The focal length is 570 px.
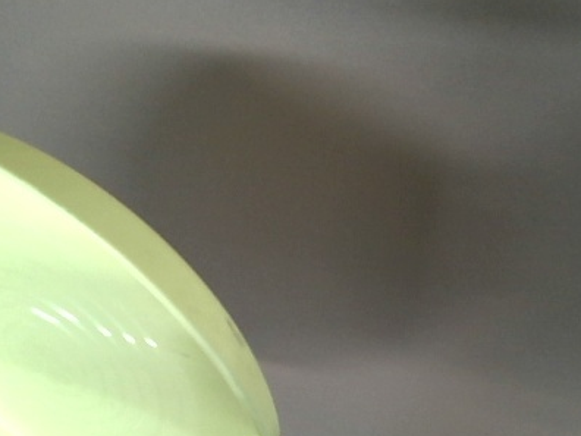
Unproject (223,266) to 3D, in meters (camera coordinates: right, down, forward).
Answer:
(-0.040, 0.030, 0.343)

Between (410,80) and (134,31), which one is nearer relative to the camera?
(410,80)

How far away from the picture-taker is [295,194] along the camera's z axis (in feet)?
1.000

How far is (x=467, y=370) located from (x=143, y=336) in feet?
0.728

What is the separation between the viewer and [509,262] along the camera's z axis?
281 millimetres

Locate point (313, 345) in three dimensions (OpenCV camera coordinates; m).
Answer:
(0.014, 0.080, 0.348)

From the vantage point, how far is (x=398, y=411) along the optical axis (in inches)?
13.81

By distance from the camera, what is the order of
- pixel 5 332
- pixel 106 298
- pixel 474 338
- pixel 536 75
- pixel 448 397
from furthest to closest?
pixel 448 397, pixel 474 338, pixel 536 75, pixel 5 332, pixel 106 298

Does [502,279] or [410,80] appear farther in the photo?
[502,279]

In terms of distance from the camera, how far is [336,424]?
0.374m

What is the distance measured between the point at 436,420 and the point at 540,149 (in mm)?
184

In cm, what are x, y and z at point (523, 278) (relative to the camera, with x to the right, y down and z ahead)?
(11.9, 3.1, 28.3)

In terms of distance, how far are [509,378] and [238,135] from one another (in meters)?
0.203

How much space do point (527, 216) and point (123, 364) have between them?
0.642ft

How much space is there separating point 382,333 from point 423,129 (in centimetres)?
12.5

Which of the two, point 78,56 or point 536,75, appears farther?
point 78,56

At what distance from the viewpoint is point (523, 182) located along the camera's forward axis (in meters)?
0.263

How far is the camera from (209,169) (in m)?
0.315

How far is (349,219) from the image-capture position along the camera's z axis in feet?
0.987

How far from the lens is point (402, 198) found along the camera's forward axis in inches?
11.26

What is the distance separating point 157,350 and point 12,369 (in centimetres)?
7.2

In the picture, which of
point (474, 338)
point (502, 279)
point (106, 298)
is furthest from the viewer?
point (474, 338)

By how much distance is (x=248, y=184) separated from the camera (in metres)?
0.312
